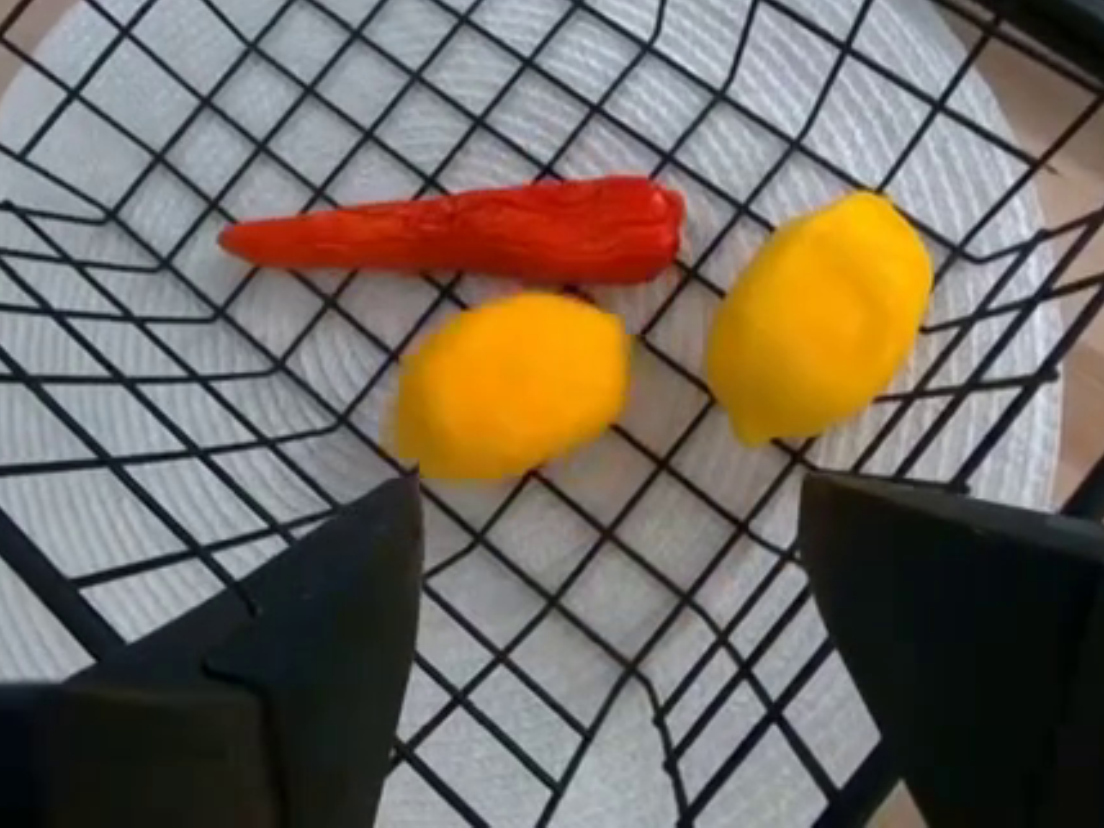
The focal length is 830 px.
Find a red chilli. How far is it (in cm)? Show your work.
Pixel: (474, 230)
Edges: (222, 230), (683, 230)
Size in pixels = 683 - 222 = 461 px
Actual size ≈ 14.4 cm
Depth = focal length × actual size / size in pixels = 830 × 14.4 / 461 = 25.9 cm
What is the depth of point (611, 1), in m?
0.277
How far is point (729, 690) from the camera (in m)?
0.231
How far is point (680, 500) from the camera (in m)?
0.245
